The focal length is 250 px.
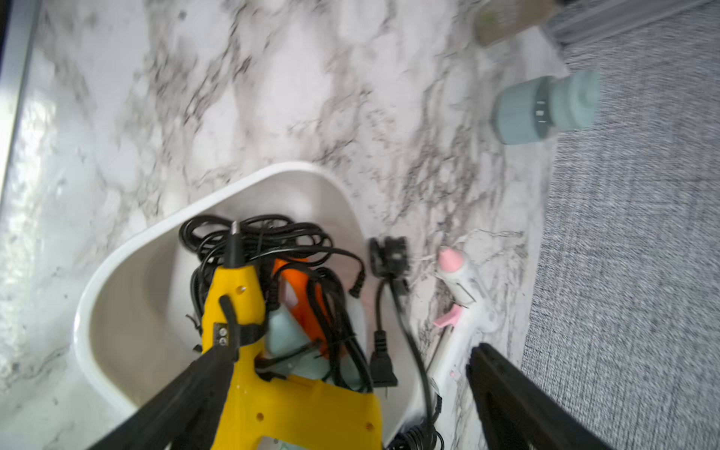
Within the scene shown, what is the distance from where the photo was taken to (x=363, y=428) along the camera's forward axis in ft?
0.444

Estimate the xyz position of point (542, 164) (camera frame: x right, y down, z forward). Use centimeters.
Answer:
(36.1, -9.5, 47.5)

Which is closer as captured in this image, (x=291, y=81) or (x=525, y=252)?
(x=291, y=81)

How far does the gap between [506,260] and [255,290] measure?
43.6 centimetres

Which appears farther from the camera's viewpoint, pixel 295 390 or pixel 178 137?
pixel 178 137

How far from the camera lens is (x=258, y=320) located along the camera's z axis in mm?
147

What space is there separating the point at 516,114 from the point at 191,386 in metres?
0.429

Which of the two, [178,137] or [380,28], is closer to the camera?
[178,137]

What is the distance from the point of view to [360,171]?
0.836 feet

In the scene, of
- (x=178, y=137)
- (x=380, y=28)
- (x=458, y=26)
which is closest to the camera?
(x=178, y=137)

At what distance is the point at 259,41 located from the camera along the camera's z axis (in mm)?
193

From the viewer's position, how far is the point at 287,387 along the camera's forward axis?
143mm

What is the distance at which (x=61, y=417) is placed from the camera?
0.501 ft

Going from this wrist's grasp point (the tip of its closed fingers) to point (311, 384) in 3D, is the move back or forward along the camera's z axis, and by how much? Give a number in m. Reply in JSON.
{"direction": "forward", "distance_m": 0.051}

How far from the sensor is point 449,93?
31.7 cm

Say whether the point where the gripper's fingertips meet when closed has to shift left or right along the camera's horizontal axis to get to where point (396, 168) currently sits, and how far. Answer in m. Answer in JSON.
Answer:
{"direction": "right", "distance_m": 0.051}

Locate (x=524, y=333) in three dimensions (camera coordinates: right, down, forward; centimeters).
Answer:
(35.0, 21.6, 50.5)

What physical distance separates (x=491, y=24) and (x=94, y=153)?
422 mm

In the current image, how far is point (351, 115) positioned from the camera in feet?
0.797

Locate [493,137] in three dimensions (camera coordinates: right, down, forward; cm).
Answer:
(21.6, -11.4, 38.0)

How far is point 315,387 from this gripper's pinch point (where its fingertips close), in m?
0.067

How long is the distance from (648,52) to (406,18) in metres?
0.523

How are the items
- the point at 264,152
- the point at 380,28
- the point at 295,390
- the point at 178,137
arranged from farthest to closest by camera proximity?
the point at 380,28
the point at 264,152
the point at 178,137
the point at 295,390

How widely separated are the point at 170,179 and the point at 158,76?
0.062 metres

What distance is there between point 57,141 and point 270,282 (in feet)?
0.459

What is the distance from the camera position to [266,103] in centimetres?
20.0

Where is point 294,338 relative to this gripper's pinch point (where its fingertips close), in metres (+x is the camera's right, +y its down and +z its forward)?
(-0.037, 0.022, 0.068)
